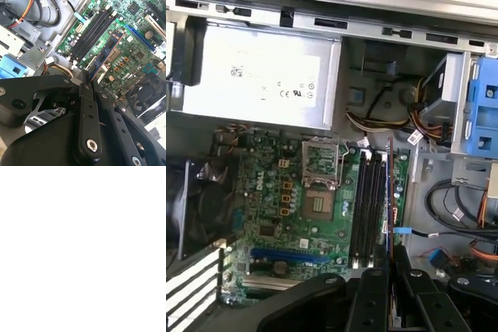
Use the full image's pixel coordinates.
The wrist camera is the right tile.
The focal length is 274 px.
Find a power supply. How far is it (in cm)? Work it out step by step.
Pixel: (253, 79)
Edge pixels: (202, 70), (328, 85)
Size in the image = sqrt((328 - 202)^2 + (85 - 70)^2) = 127 px
Actual size ≈ 10.9 cm
Depth = focal length * actual size / size in the image = 274 * 10.9 / 127 = 23.5 cm
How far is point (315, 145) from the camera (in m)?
0.36
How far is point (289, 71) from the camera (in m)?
0.23
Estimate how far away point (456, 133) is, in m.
0.23
